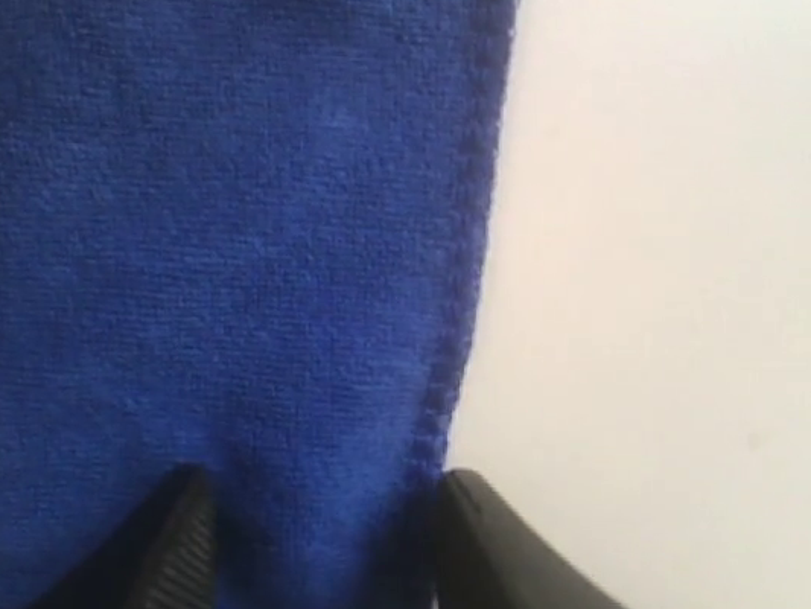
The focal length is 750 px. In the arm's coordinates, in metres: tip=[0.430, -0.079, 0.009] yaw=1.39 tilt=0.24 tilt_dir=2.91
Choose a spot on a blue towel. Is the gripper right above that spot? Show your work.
Blue towel: pixel (157, 232)
Going straight down, the gripper lands at: (318, 526)
Error right in the image ≈ -0.027 m
Error up in the image ≈ 0.046 m
Image right, in the arm's axes = (cos(yaw), sin(yaw)) = (cos(1.39), sin(1.39)) = (0.180, 0.984)
Image up, in the arm's axes = (-sin(yaw), cos(yaw)) = (-0.984, 0.180)
Move = error right × image right + error up × image up = -0.027 × (0.180, 0.984) + 0.046 × (-0.984, 0.180) = (-0.050, -0.018) m
New position = tip + move = (0.430, -0.079) + (-0.050, -0.018) = (0.380, -0.097) m
Distance to move = √((-0.050)² + (-0.018)²) = 0.053 m
Lined up (within 0.02 m)? 0.053 ≥ 0.02, so no
